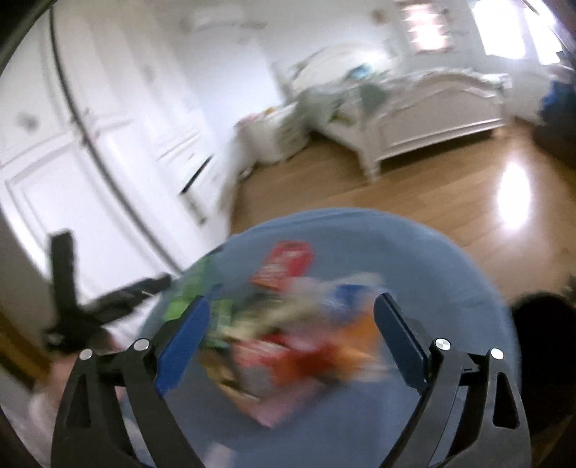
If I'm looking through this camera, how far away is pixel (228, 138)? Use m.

2.409 metres.

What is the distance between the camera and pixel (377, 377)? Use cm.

18.4 centimetres.

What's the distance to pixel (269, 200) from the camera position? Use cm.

188.4 centimetres.

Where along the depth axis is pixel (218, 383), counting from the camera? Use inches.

8.6 inches.

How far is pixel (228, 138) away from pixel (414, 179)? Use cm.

208.8 centimetres.

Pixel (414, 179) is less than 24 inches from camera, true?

Nope.

